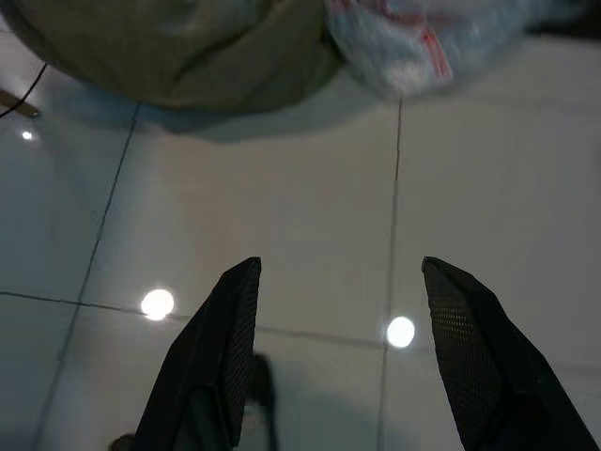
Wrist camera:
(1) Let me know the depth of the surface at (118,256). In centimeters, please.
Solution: 79.1 centimeters.
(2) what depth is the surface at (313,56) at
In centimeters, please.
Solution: 81.1 centimeters.
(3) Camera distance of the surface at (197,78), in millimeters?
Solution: 649 millimeters.
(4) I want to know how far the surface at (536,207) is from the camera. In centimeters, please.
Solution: 84.6 centimeters.
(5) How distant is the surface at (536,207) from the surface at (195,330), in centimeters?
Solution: 93.7 centimeters.
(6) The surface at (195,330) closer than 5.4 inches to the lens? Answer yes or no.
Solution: Yes.
